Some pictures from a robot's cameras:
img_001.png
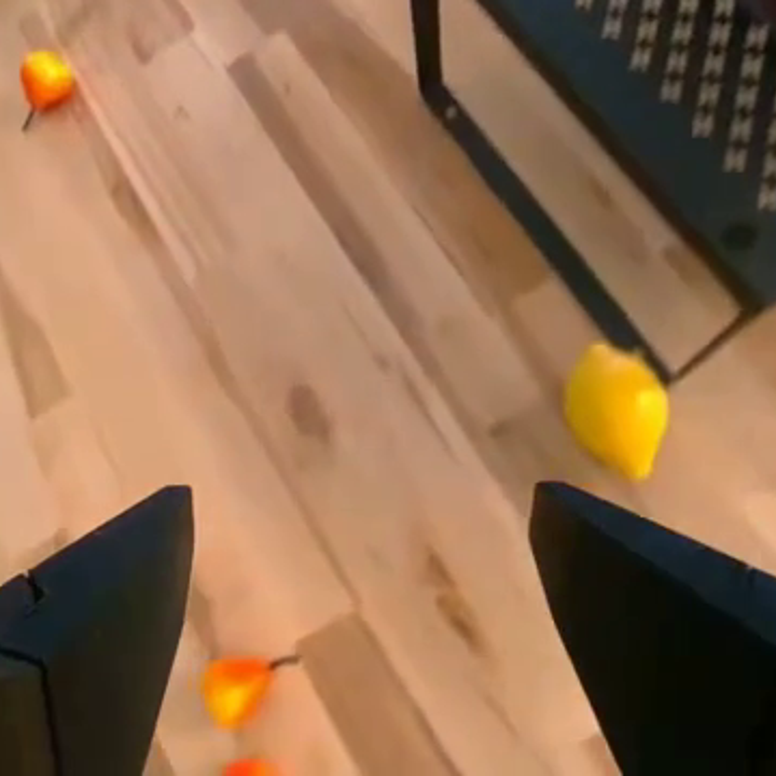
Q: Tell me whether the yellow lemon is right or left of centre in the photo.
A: right
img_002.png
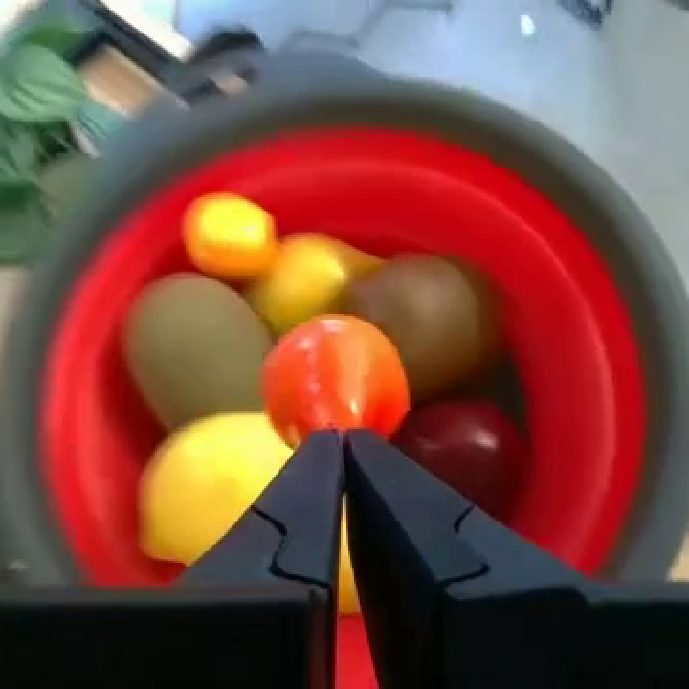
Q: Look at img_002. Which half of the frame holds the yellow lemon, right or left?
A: left
